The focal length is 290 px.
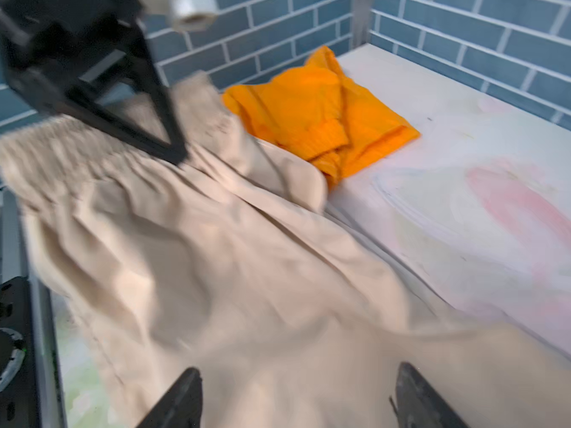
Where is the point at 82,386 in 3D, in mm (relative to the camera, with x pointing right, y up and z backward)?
(-198, -157, -286)

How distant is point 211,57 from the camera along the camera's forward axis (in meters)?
0.532

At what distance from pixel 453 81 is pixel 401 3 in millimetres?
196

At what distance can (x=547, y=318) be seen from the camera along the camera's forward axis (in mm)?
270

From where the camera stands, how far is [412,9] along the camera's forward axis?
1.876 feet

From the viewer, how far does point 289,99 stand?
45.9cm

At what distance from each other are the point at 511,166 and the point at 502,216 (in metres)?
0.092

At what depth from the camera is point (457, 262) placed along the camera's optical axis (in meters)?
0.315

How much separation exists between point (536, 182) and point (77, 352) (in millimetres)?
579

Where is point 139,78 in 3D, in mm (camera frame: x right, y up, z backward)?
(-86, 75, -171)

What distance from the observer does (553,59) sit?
16.68 inches

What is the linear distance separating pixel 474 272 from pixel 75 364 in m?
0.427

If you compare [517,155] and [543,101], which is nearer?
[517,155]

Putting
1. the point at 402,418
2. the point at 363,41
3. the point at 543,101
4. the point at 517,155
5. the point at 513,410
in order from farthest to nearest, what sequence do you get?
the point at 363,41 > the point at 543,101 > the point at 517,155 > the point at 513,410 > the point at 402,418

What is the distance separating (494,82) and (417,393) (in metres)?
0.610

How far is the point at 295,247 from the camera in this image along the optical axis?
0.808ft

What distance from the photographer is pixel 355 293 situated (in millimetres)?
264

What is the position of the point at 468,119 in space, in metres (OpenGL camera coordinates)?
(0.298, 0.144, -0.460)

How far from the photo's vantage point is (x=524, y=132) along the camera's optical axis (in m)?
0.430

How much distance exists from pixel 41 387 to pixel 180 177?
25.3cm

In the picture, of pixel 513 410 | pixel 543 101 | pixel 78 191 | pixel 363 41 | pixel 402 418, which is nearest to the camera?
pixel 402 418

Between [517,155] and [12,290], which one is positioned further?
[517,155]

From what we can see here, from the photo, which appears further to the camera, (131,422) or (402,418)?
(131,422)
